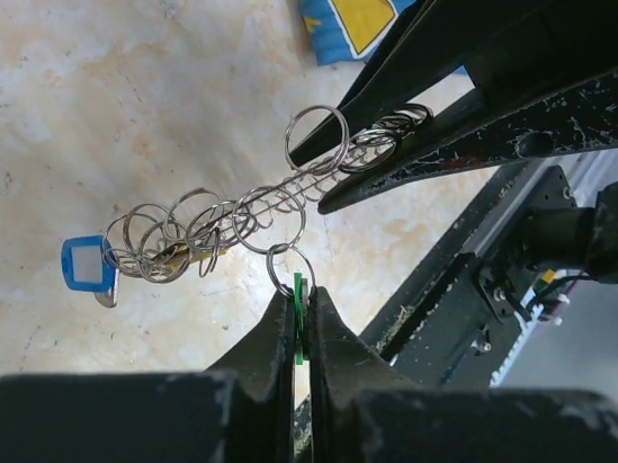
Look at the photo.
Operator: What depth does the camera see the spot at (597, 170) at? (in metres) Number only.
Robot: 0.576
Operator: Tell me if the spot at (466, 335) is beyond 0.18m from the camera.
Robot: Yes
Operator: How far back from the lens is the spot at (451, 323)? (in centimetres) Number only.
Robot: 40.8
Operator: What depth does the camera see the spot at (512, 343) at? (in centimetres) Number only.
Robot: 45.6
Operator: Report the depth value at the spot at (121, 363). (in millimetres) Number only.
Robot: 251
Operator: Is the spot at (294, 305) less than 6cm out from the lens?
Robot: No
